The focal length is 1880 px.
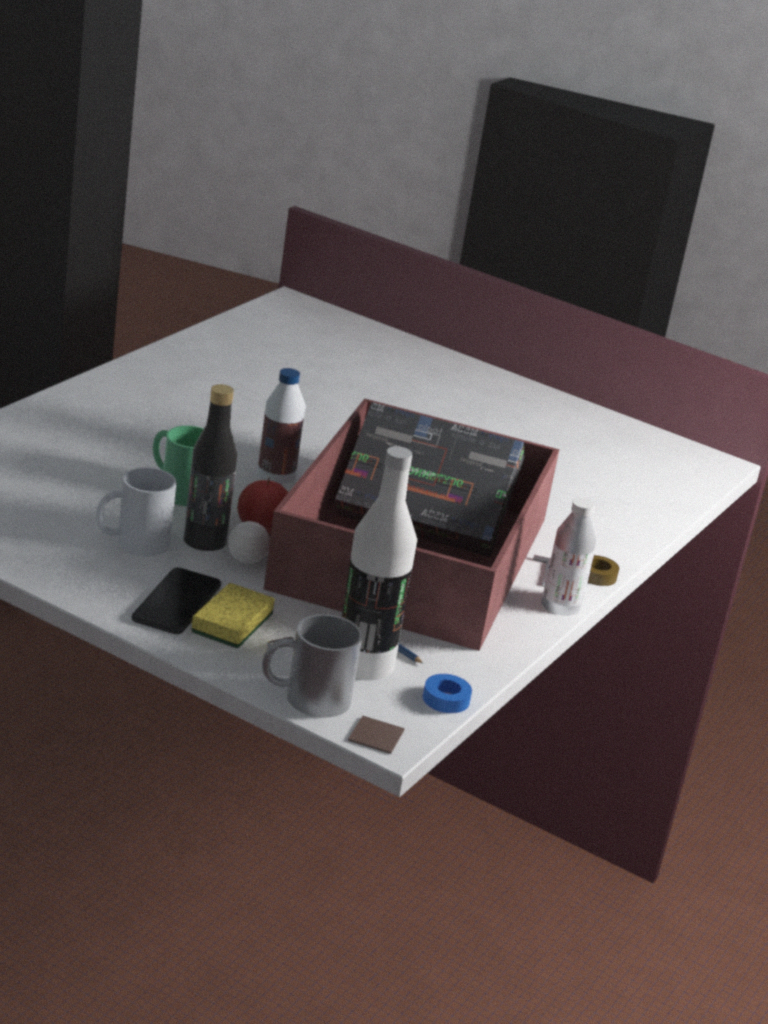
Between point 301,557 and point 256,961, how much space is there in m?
0.970

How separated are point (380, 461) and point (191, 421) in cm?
38.0

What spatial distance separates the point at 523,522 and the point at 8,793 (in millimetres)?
1342

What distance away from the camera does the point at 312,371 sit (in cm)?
313.0

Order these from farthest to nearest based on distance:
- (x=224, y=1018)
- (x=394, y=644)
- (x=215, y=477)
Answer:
(x=224, y=1018), (x=215, y=477), (x=394, y=644)

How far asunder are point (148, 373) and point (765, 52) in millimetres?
2663

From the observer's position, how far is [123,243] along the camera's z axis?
19.315 feet

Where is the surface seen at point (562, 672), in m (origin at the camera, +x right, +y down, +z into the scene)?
(0.324, 0.291, 3.408)

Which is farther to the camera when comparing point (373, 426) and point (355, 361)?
point (355, 361)

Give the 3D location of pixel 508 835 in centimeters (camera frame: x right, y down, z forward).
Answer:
(23.4, 60.8, 352.7)

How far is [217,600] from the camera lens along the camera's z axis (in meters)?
2.406

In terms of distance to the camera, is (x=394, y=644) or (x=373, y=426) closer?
(x=394, y=644)

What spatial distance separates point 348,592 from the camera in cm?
230.5

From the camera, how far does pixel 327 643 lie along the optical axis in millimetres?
2293

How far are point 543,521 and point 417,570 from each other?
0.409 meters

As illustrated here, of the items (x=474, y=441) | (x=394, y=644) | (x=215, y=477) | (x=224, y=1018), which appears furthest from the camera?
(x=224, y=1018)

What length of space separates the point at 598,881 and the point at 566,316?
41.40 inches

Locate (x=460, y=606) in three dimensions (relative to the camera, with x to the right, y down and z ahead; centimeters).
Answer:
(9.8, 12.2, 241.7)

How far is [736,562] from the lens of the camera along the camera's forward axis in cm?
314.2

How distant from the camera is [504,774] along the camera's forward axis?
11.680ft

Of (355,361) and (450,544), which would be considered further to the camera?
(355,361)

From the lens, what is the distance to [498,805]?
3594mm

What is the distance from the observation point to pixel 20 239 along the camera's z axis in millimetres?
3630
